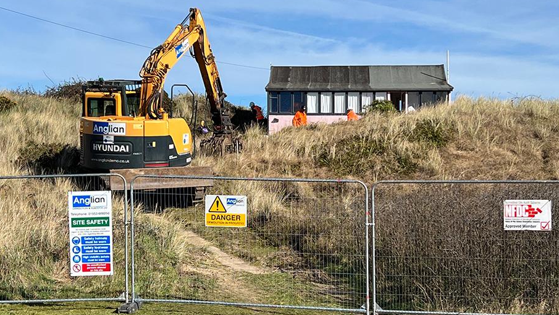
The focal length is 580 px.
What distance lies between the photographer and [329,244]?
33.0ft

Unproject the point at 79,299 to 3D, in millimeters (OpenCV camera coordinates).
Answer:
(-2702, 1924, 7892)

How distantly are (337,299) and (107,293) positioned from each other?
3447 mm

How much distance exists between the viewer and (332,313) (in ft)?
26.3

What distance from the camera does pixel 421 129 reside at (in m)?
20.8

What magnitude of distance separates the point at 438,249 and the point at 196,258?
4359 mm

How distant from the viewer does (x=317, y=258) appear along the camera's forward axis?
10363mm

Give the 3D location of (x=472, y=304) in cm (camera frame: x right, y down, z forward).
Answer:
(261, 199, 791)

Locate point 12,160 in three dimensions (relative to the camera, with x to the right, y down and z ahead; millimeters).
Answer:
(-8500, 98, 18549)

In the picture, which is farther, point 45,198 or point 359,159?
point 359,159

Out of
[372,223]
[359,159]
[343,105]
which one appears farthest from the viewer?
[343,105]

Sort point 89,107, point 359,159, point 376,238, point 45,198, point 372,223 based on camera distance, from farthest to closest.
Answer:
point 359,159 > point 89,107 > point 45,198 > point 376,238 > point 372,223

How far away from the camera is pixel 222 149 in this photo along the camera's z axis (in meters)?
20.2

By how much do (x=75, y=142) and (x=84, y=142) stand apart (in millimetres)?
6762

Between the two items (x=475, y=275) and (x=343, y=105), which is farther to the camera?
(x=343, y=105)

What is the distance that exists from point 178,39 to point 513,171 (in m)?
11.2

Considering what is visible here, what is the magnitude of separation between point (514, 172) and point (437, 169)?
7.74ft

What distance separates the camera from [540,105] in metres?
22.3

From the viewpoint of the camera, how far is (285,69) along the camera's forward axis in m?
38.8

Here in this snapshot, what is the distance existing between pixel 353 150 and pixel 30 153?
10791mm

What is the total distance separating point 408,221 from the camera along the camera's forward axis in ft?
28.5

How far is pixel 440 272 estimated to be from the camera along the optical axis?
26.5 ft

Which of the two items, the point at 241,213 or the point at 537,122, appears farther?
the point at 537,122
